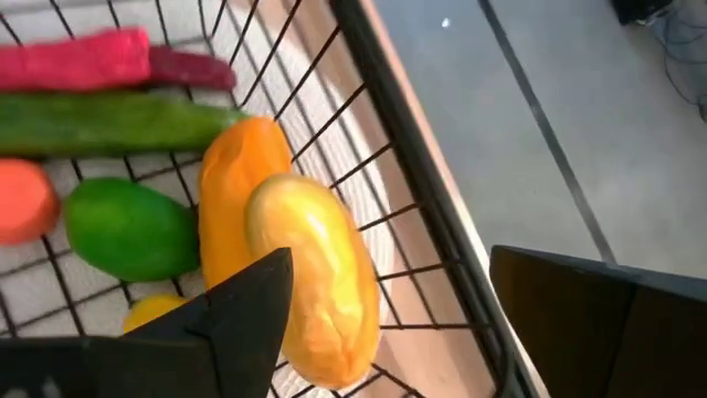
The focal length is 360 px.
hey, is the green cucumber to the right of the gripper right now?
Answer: No
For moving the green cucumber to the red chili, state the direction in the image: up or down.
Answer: Up
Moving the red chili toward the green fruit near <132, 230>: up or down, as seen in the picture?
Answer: Down
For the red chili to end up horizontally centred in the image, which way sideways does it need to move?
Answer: Right
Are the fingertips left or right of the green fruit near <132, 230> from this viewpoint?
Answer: Right
